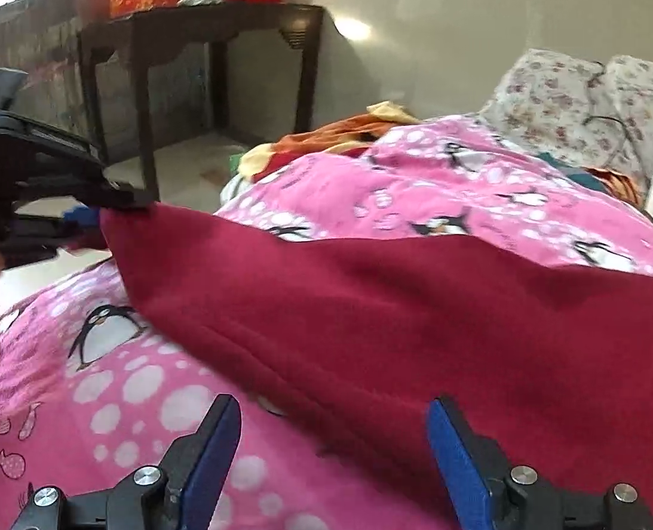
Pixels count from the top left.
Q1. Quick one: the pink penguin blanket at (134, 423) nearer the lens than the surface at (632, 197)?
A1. Yes

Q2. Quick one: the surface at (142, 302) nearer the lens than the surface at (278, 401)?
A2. No

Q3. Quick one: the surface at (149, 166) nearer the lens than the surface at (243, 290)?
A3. No

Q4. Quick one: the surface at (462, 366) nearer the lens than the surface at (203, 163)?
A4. Yes

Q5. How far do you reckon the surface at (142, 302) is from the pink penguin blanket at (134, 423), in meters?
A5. Approx. 0.081 meters

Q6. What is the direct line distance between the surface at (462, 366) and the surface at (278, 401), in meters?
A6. Approx. 0.085 meters

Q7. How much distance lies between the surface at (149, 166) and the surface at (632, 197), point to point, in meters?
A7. Approx. 1.414 meters

